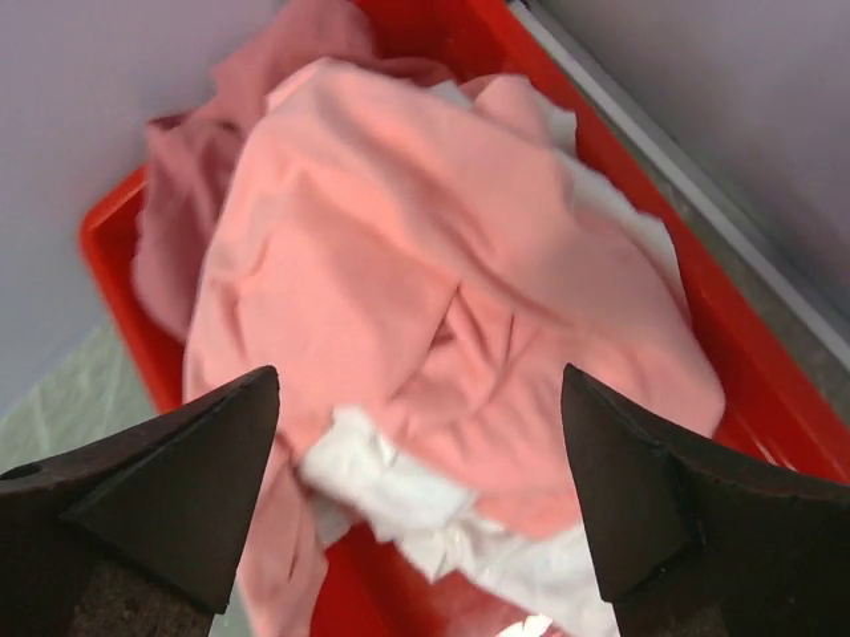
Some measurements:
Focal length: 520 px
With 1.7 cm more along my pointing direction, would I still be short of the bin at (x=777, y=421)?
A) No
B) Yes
B) Yes
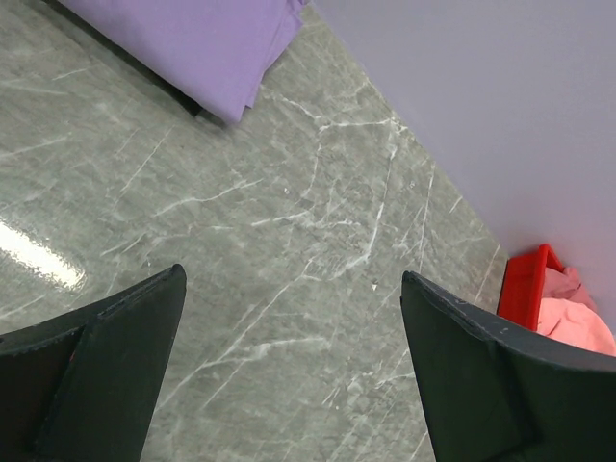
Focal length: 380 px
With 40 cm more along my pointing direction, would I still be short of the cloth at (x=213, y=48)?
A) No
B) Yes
A) No
